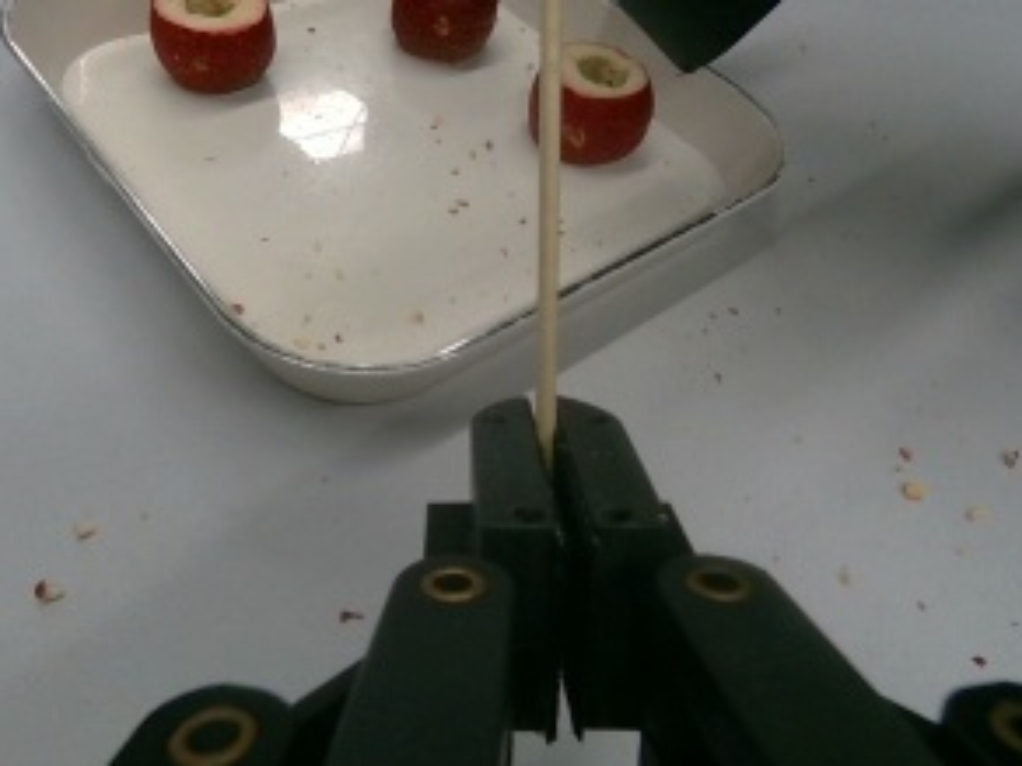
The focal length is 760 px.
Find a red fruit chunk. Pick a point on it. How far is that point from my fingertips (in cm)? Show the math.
Where the fingertips would meet: at (523, 470), depth ≈ 11.4 cm
Red fruit chunk: at (215, 40), depth ≈ 17.7 cm
Ahead = object depth − fingertip depth = 17.7 − 11.4 = 6.3 cm
Right of the fingertips ≈ -6.7 cm
Down from the fingertips ≈ -9.6 cm
Straight-line distance = √(ahead² + right² + down²) = √(6.3² + (-6.7)² + (-9.6)²) = 13.3 cm
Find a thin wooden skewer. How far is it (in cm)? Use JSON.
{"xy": [544, 428], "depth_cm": 9.4}
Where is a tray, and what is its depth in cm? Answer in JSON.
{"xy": [327, 187], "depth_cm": 17.6}
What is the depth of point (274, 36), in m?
0.190
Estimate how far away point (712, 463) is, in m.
0.150
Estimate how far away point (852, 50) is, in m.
0.265
